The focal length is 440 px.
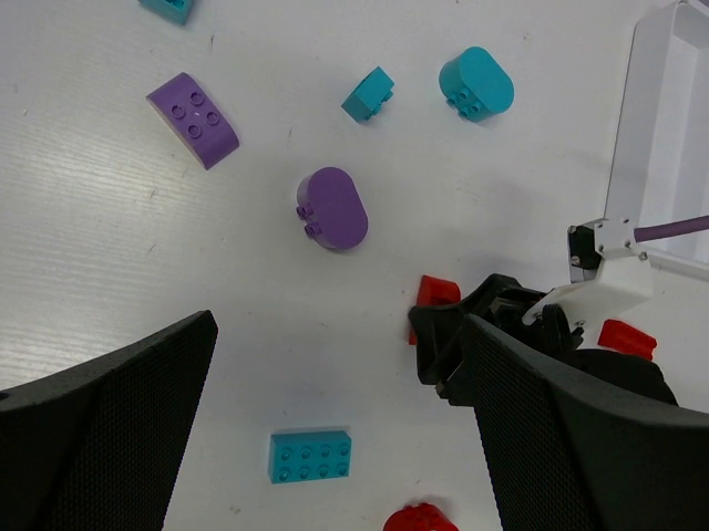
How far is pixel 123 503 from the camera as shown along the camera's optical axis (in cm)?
9.3

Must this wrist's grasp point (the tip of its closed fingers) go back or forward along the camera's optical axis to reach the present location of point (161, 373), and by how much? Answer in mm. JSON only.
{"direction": "back", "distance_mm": 39}

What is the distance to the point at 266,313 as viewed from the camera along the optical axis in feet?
1.104

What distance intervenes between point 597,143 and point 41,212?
0.506m

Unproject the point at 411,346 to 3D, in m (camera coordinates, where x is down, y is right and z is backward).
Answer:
(0.070, 0.052, -0.385)

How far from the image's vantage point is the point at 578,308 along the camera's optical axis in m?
0.260

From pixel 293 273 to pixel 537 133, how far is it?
28.1 centimetres

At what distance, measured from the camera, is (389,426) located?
0.381 metres

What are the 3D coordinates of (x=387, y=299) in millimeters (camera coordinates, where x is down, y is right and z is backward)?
(27, 30, -374)

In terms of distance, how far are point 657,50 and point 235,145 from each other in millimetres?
442

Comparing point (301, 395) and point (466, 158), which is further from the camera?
point (466, 158)

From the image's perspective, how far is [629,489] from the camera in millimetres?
60

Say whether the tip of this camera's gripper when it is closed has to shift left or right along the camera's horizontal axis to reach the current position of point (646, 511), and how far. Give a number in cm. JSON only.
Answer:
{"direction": "right", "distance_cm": 4.7}

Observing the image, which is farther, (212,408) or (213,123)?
(212,408)

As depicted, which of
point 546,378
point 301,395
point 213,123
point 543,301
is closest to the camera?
point 546,378

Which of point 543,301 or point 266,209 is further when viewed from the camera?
point 266,209

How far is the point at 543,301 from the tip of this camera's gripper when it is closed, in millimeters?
167

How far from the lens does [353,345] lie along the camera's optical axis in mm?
365

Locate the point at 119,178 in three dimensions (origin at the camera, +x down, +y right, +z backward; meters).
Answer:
(-0.062, -0.160, -0.295)

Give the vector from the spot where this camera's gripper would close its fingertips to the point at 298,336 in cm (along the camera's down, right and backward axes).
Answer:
(3.7, -3.7, -19.7)

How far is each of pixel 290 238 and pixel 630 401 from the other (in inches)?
11.21

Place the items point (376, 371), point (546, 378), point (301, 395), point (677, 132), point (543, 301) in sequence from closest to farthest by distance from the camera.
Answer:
point (546, 378) → point (543, 301) → point (301, 395) → point (376, 371) → point (677, 132)

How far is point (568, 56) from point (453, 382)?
0.361 m

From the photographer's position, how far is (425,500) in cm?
39.9

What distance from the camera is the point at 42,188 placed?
0.279 meters

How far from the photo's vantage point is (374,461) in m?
0.378

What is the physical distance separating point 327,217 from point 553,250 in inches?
10.04
